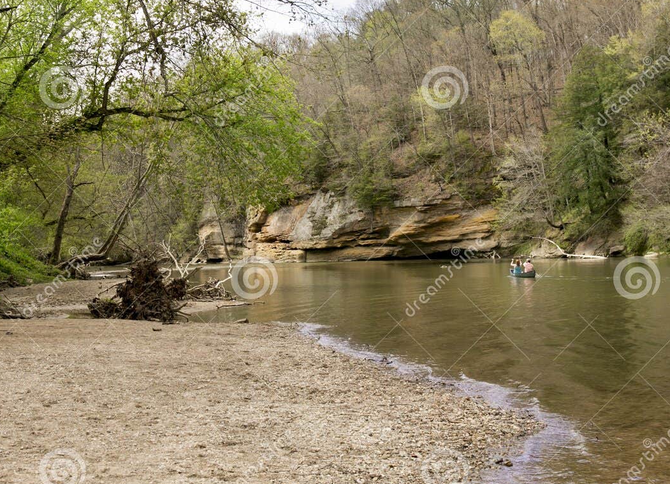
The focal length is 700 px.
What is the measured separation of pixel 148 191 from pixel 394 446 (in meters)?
22.6

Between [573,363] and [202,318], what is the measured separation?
11.1 m

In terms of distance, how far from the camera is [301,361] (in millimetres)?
11641

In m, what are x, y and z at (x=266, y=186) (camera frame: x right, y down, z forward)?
(-1.50, -1.21, 15.18)

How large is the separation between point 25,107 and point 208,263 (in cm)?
5625

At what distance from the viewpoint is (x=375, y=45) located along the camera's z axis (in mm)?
67081

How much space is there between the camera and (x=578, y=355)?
40.8 feet

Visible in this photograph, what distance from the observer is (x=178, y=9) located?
10.6m

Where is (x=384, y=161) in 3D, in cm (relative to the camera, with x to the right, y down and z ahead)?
(431, -708, 6053)

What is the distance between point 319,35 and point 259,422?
7407mm

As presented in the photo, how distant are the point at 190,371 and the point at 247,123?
308 inches

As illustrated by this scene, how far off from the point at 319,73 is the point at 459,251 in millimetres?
47700

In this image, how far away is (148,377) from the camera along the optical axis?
9193 millimetres

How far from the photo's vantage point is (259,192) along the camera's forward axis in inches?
605

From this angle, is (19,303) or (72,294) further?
(72,294)

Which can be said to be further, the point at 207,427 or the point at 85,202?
the point at 85,202

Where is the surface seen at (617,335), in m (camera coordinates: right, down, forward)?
(5.77, 1.90, 14.26)

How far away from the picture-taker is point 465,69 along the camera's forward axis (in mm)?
64215

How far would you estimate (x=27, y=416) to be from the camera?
6686mm

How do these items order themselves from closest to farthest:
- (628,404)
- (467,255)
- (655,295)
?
1. (628,404)
2. (655,295)
3. (467,255)

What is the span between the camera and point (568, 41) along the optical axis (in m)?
58.9

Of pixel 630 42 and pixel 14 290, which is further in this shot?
pixel 630 42

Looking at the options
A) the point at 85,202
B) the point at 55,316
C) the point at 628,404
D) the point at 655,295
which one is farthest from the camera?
the point at 85,202
